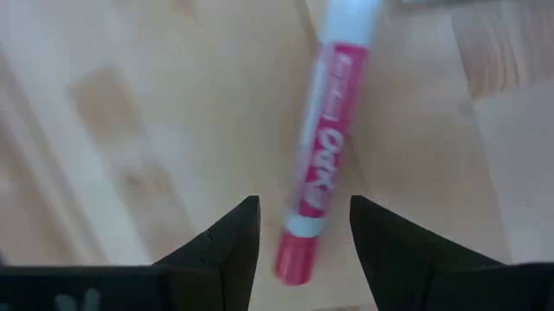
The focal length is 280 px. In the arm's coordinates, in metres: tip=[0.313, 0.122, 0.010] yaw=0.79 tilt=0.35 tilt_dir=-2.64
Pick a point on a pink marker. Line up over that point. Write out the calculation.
Pink marker: at (349, 30)
Spot straight below the gripper: (311, 193)
Gap right in the picture ~ 0.012 m
Gap up in the picture ~ 0.062 m
Picture right, in the arm's axes = (cos(yaw), sin(yaw)) = (cos(0.79), sin(0.79)) = (0.704, 0.710)
Picture up, in the arm's axes = (-sin(yaw), cos(yaw)) = (-0.710, 0.704)
Move = gap right * picture right + gap up * picture up = 0.012 * (0.704, 0.710) + 0.062 * (-0.710, 0.704) = (-0.036, 0.052) m
Target = tip + move = (0.313, 0.122) + (-0.036, 0.052) = (0.277, 0.174) m
Length of the move = sqrt((-0.036)**2 + 0.052**2) = 0.063 m
Lined up to begin with (within 0.02 m)? 0.063 >= 0.02, so no
